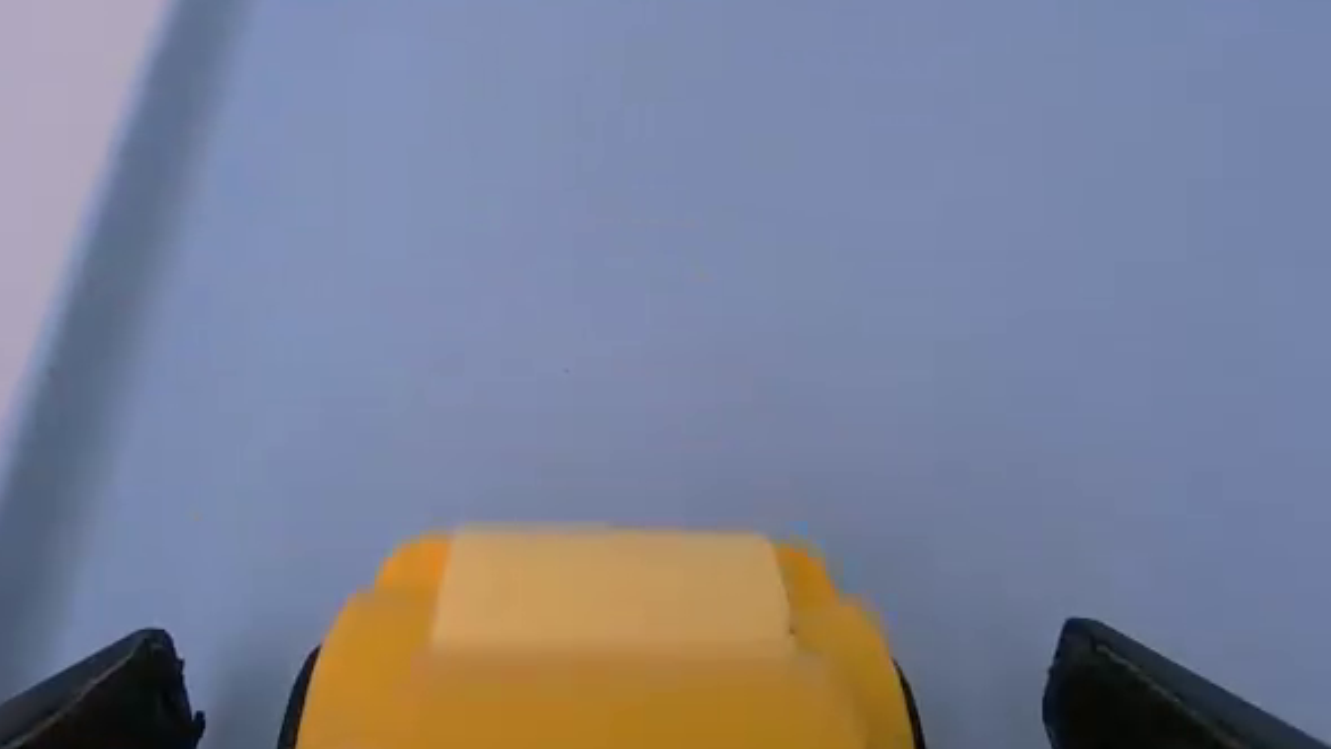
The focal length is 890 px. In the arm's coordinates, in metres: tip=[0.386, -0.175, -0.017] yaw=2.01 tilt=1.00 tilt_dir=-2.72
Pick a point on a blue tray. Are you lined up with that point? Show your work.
Blue tray: pixel (677, 206)
Going straight down, the gripper lands at: (613, 706)
Gap right in the image ≈ 0.011 m
Gap up in the image ≈ 0.080 m
Image right, in the arm's axes = (cos(yaw), sin(yaw)) = (cos(2.01), sin(2.01)) = (-0.425, 0.905)
Image up, in the arm's axes = (-sin(yaw), cos(yaw)) = (-0.905, -0.425)
Move = gap right × image right + gap up × image up = 0.011 × (-0.425, 0.905) + 0.080 × (-0.905, -0.425) = (-0.077, -0.024) m
New position = tip + move = (0.386, -0.175) + (-0.077, -0.024) = (0.309, -0.199) m
Distance to move = √((-0.077)² + (-0.024)²) = 0.081 m
Lined up (within 0.02 m)? 0.081 ≥ 0.02, so no
